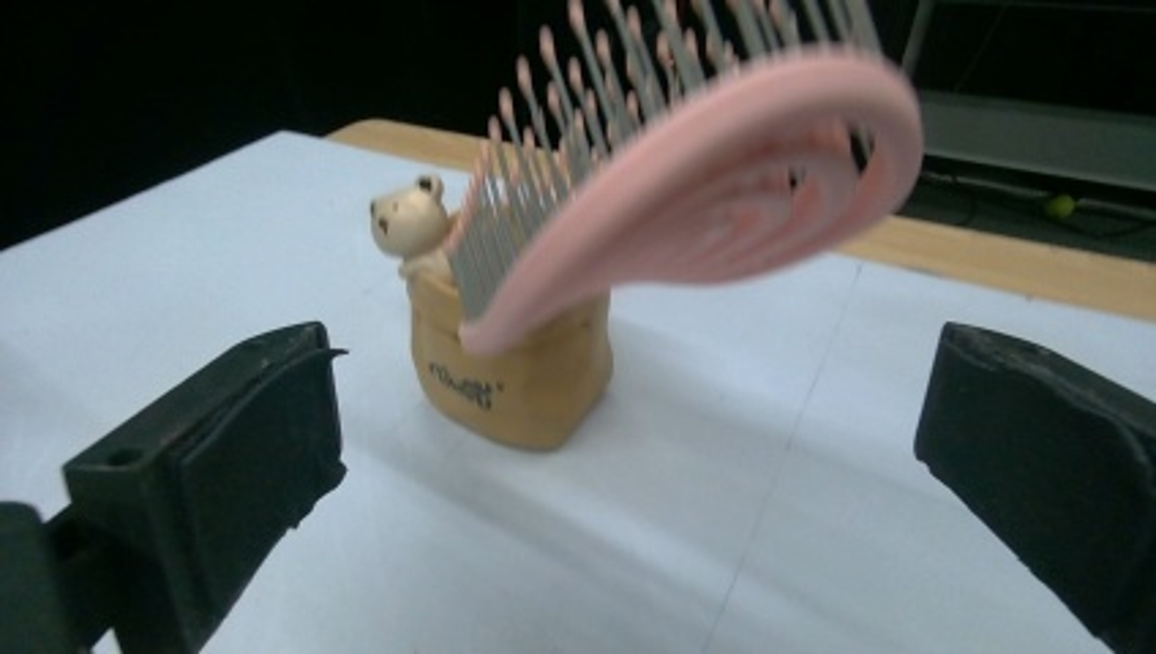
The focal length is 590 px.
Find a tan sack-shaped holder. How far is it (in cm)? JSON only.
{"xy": [524, 393], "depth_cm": 21.7}
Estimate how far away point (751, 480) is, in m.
0.223
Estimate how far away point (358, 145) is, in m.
0.553
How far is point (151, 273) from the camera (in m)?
0.370
